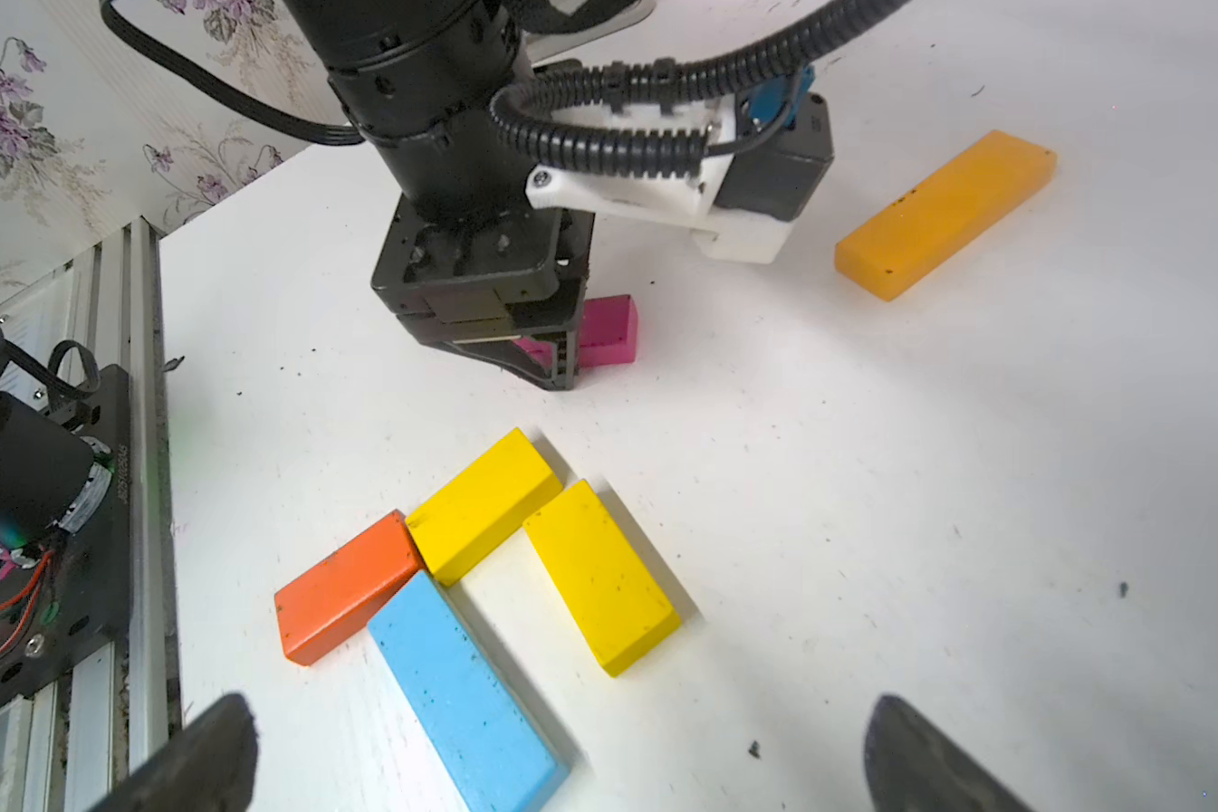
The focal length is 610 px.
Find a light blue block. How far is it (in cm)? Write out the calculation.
Pixel: (462, 708)
Opposite edges: (426, 736), (503, 680)
Size in the image = sqrt((503 - 426)^2 + (736 - 680)^2) = 95 px
True size: about 3.0 cm
Distance from the camera = focal length * true size / size in the image = 610 * 3.0 / 95 = 19.3 cm
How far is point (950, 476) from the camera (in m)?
0.21
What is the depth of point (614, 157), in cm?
15.0
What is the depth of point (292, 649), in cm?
23.8
